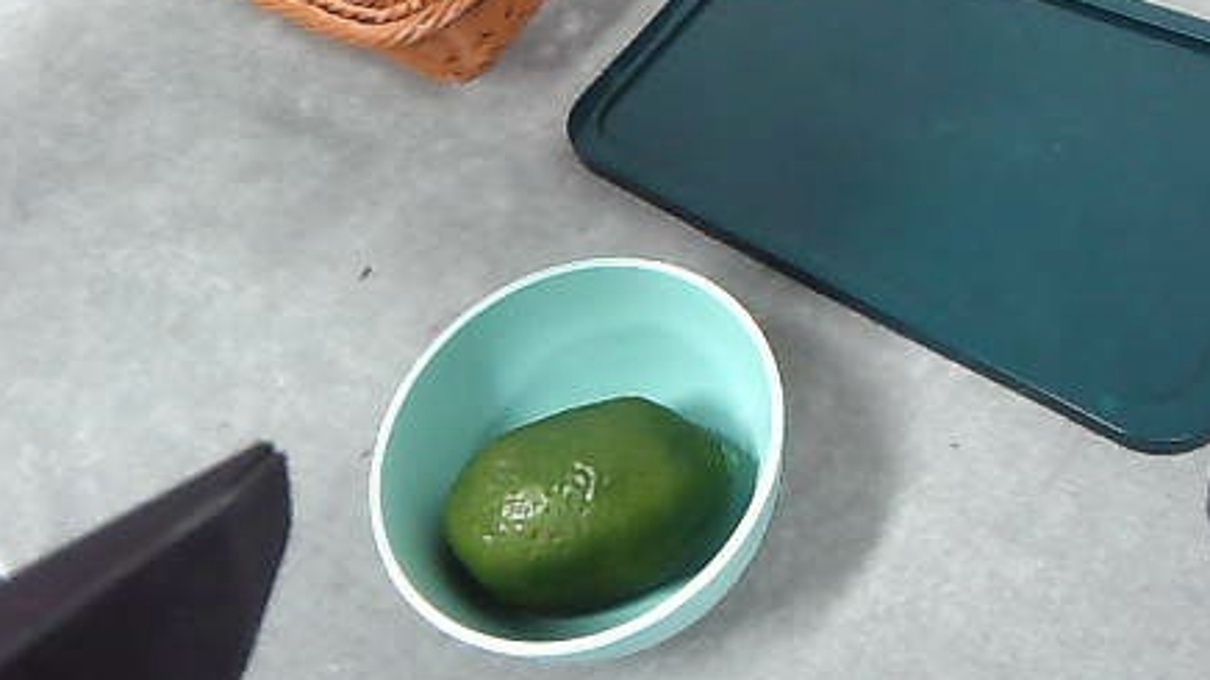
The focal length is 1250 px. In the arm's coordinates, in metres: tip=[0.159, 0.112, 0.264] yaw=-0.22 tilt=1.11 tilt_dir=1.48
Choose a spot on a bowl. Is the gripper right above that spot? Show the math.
Bowl: at (548, 340)
Spot straight below the gripper: below the image
Gap right in the image ≈ -0.117 m
Gap up in the image ≈ 0.165 m
Image right, in the arm's axes = (cos(yaw), sin(yaw)) = (cos(-0.22), sin(-0.22)) = (0.976, -0.218)
Image up, in the arm's axes = (-sin(yaw), cos(yaw)) = (0.218, 0.976)
Move = gap right · image right + gap up · image up = -0.117 · (0.976, -0.218) + 0.165 · (0.218, 0.976) = (-0.078, 0.187) m
Target = tip + move = (0.159, 0.112) + (-0.078, 0.187) = (0.081, 0.299) m
Distance to move = √((-0.078)² + 0.187²) = 0.203 m
Lined up (within 0.02 m)? 0.203 ≥ 0.02, so no
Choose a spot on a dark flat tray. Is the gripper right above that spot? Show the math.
Dark flat tray: at (992, 156)
Spot straight below the gripper: below the image
Gap right in the image ≈ 0.030 m
Gap up in the image ≈ 0.241 m
Image right, in the arm's axes = (cos(yaw), sin(yaw)) = (cos(-0.22), sin(-0.22)) = (0.976, -0.218)
Image up, in the arm's axes = (-sin(yaw), cos(yaw)) = (0.218, 0.976)
Move = gap right · image right + gap up · image up = 0.030 · (0.976, -0.218) + 0.241 · (0.218, 0.976) = (0.082, 0.229) m
Target = tip + move = (0.159, 0.112) + (0.082, 0.229) = (0.241, 0.341) m
Distance to move = √(0.082² + 0.229²) = 0.243 m
Lined up (within 0.02 m)? 0.243 ≥ 0.02, so no
